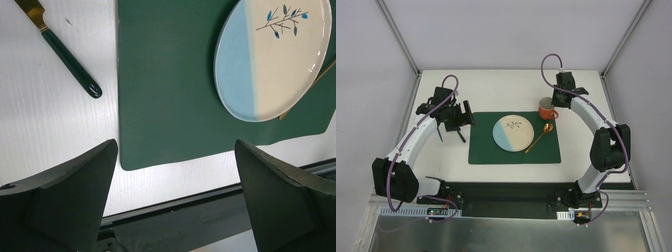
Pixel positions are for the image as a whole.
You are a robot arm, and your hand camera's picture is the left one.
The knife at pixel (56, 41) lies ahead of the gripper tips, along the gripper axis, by 11cm.
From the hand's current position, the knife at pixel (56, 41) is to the left.
